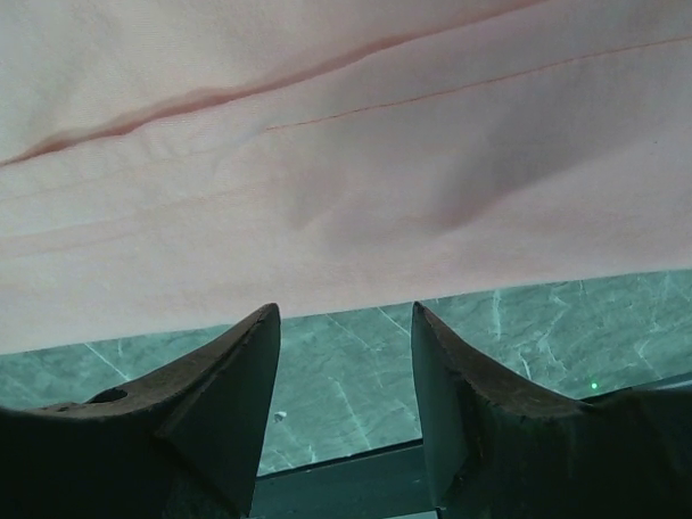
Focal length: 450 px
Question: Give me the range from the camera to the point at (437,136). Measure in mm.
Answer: It's about 143 millimetres away.

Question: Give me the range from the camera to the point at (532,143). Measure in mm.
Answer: It's about 142 millimetres away.

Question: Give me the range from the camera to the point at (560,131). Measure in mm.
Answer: It's about 138 millimetres away.

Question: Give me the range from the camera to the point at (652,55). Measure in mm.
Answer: It's about 120 millimetres away.

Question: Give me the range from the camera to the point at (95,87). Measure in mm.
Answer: It's about 142 millimetres away.

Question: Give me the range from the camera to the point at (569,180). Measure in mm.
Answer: It's about 151 millimetres away.

